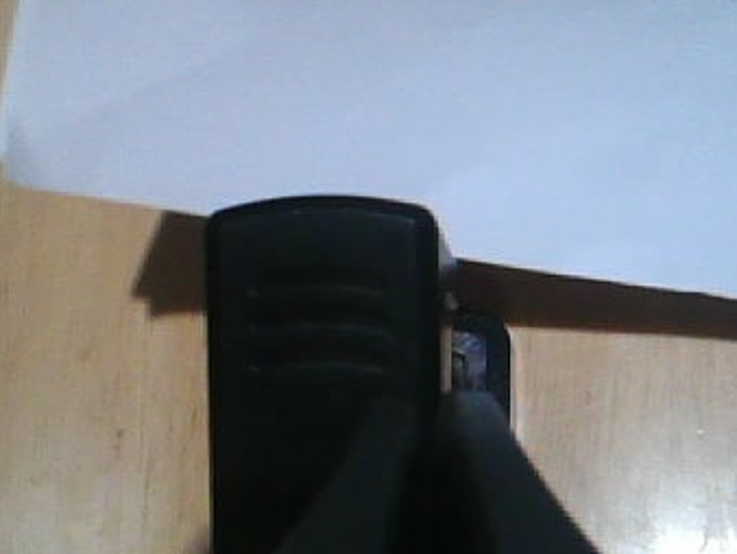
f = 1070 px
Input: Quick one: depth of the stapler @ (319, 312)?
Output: Approximately 14.7 centimeters.
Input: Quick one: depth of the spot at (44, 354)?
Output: Approximately 25.6 centimeters.
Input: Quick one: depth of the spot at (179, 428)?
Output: Approximately 24.4 centimeters.
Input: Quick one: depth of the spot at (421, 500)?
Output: Approximately 9.8 centimeters.
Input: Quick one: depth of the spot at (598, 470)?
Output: Approximately 22.1 centimeters.
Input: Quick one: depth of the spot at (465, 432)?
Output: Approximately 10.5 centimeters.
